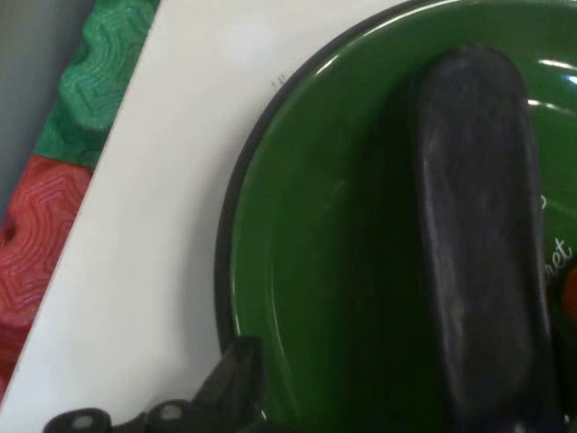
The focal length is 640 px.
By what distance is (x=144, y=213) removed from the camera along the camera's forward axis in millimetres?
236

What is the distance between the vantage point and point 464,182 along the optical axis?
0.677 ft

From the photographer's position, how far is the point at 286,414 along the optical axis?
210mm

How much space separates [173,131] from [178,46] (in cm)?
3.8

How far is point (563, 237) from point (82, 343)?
0.177 m

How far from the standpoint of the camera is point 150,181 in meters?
0.241

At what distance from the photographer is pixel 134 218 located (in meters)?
0.236

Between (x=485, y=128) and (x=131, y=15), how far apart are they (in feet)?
1.209

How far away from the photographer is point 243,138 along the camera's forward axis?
0.822 feet

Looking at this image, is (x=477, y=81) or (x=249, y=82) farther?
(x=249, y=82)

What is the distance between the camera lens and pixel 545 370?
18.4 centimetres

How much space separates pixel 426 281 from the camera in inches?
7.76

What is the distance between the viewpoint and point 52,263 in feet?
1.402

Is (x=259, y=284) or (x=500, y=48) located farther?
(x=500, y=48)

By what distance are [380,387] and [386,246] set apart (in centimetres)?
5.0

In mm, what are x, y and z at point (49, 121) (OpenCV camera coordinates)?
(-187, -75, 504)

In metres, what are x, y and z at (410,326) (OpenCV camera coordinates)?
(0.042, 0.039, 0.226)

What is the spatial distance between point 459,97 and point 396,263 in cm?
6.1

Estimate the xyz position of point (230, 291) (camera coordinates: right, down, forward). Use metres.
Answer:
(-0.019, 0.025, 0.211)

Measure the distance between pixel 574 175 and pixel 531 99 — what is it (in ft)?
0.111
